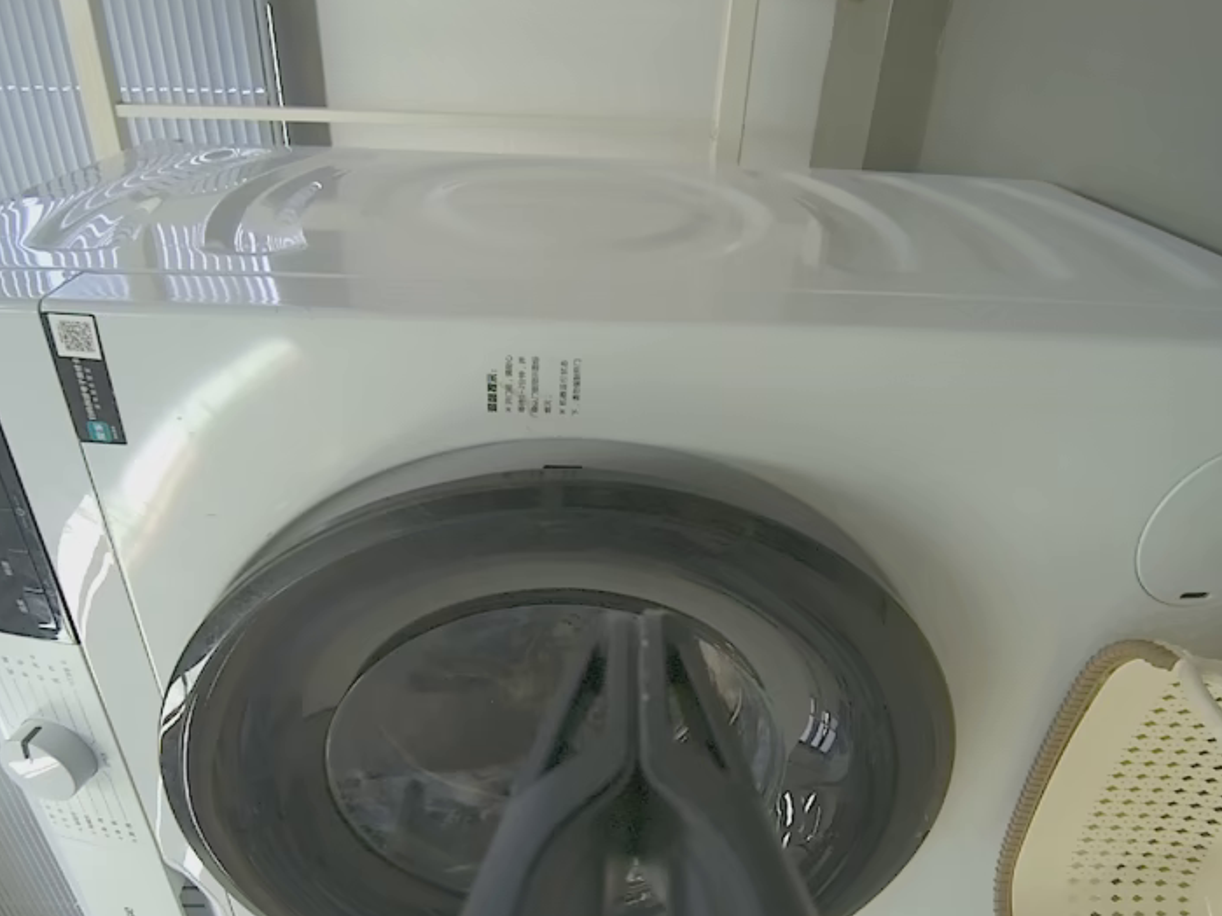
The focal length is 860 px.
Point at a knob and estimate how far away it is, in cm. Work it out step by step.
Location: (46, 757)
Endpoints: (17, 728), (78, 789)
Size in the image = sqrt((78 - 17)**2 + (789 - 728)**2) = 86 px
Real size ~ 5.0 cm
Distance from the camera = focal length * real size / size in the image = 860 * 5.0 / 86 = 50.0 cm
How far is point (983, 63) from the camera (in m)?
0.907
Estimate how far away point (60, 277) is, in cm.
39.2
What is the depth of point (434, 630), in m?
0.471
